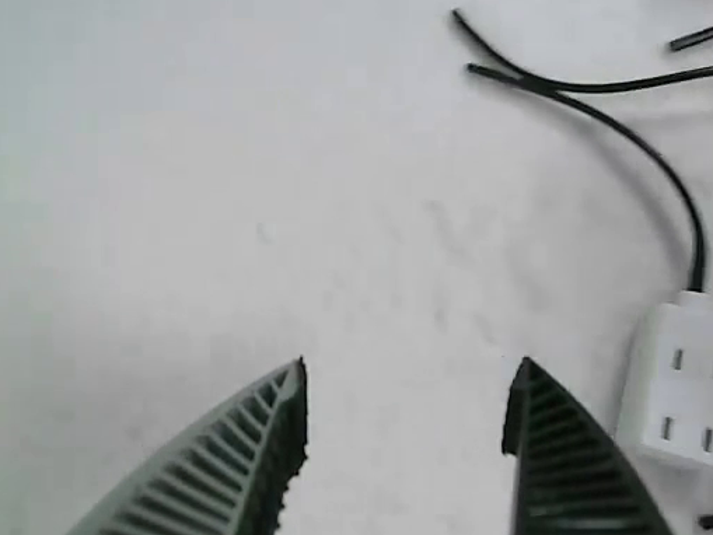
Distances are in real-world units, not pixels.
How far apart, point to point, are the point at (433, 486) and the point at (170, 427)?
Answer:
Approximately 10.2 centimetres.
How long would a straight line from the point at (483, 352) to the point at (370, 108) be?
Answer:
Approximately 11.1 centimetres.
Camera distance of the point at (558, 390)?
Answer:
Approximately 11.6 centimetres.
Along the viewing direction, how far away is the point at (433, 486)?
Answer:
Approximately 22.3 centimetres.
